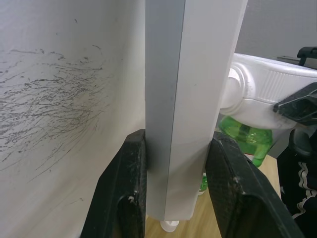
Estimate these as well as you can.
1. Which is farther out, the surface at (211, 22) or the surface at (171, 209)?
surface at (171, 209)
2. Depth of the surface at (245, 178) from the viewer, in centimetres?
6.2
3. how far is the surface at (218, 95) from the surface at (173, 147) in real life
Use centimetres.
2.7
